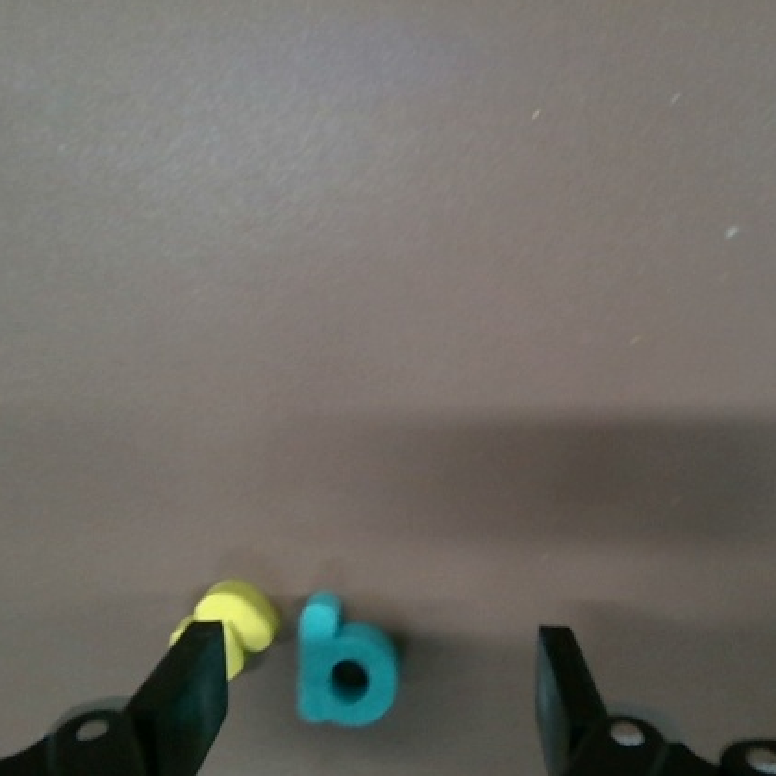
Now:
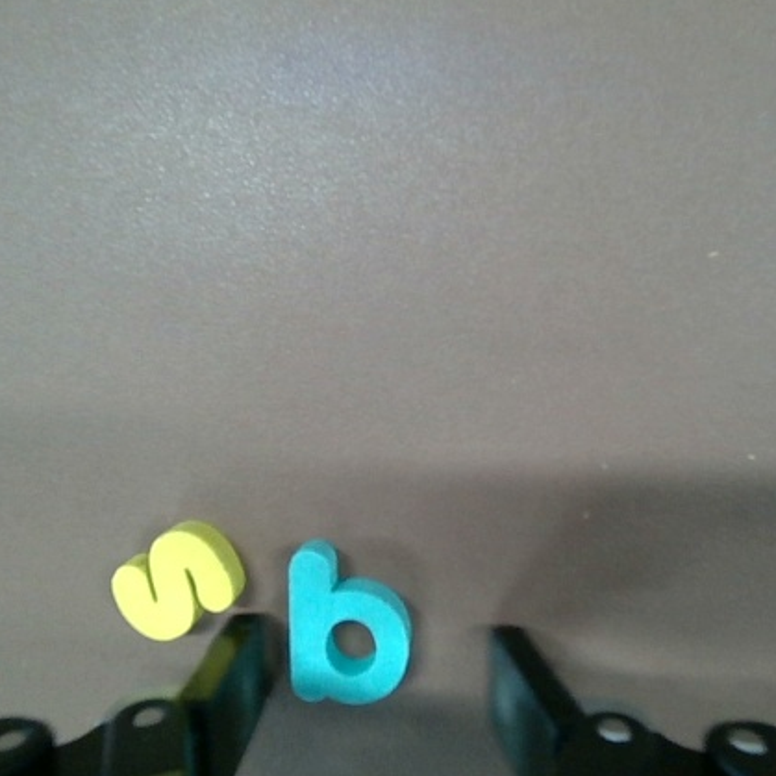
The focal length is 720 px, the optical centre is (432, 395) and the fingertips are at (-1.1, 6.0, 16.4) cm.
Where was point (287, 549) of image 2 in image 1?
[300, 601]
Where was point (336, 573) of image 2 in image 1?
[338, 621]
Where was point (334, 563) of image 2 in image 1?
[336, 614]
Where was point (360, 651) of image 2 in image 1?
[357, 683]
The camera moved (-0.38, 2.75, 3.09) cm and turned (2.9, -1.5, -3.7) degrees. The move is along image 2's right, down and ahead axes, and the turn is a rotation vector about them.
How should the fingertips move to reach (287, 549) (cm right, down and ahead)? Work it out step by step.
Same point in image 1: (300, 601)
Lens distortion: small
Corrected for the turn = (300, 601) rotated by (-2.9, 1.5, 3.7) degrees = (303, 631)
Parallax in y = 631 − 549 = 82 px
Pixels from centre = 631 − 395 = 236 px
Depth = (focal length × move down − pixels from centre × move ahead) / parallax = (720 × 2.75 − 236 × 3.09) / 82 = (1980 − 729.24) / 82 = 1250.76 / 82 = 15.3 cm
Right of the camera = (x − centre x) × depth / focal length = (287 − 432) × 15.3 / 720 = -3.1 cm
Down from the camera = (y − centre y) × depth / focal length = (549 − 395) × 15.3 / 720 = 3.3 cm
Offset = (right, down, depth) − fingertips = (-3.1, 3.3, 15.3) − (-1.1, 6.0, 16.4) = (-2.0, -2.7, -1.1) cm
Would the fingertips close on that exact spot? no
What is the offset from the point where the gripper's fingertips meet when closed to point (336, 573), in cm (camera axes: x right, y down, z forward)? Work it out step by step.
Same point in image 1: (338, 621)
Lens distortion: small
Corrected for the turn = (338, 621) rotated by (-2.9, 1.5, 3.7) degrees = (340, 655)
Parallax in y = 655 − 573 = 82 px
Pixels from centre = 655 − 395 = 260 px
Depth = (focal length × move down − pixels from centre × move ahead) / parallax = (720 × 2.75 − 260 × 3.09) / 82 = (1980 − 803.4) / 82 = 1176.6 / 82 = 14.3 cm
Right of the camera = (x − centre x) × depth / focal length = (336 − 432) × 14.3 / 720 = -1.9 cm
Down from the camera = (y − centre y) × depth / focal length = (573 − 395) × 14.3 / 720 = 3.5 cm
Offset = (right, down, depth) − fingertips = (-1.9, 3.5, 14.3) − (-1.1, 6.0, 16.4) = (-0.8, -2.5, -2.1) cm
Would the fingertips close on that exact spot? no
